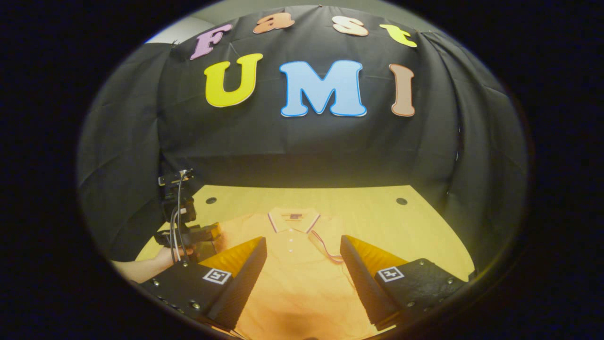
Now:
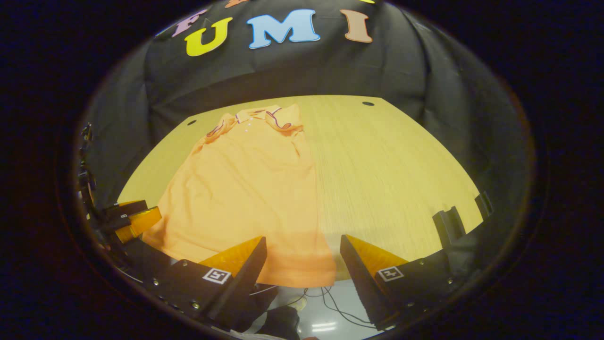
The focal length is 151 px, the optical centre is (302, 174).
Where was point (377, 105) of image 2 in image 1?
[411, 202]
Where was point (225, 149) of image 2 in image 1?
[272, 278]
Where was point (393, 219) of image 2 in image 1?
out of view
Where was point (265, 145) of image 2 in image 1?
[316, 278]
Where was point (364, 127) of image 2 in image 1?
[404, 245]
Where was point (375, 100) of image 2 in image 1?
[407, 193]
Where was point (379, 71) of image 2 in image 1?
[413, 156]
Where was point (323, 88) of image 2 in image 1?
[358, 179]
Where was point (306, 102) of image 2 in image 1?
[343, 202]
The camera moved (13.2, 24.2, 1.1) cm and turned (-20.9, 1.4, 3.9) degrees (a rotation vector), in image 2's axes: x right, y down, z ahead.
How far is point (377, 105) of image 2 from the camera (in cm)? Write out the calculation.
Match in image 1: (411, 202)
Lens distortion: too large to triangulate
Depth by eye ≈ 51.8 cm
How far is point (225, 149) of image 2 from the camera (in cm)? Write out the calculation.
Match in image 1: (272, 278)
Lens distortion: too large to triangulate
Depth by eye ≈ 34.8 cm
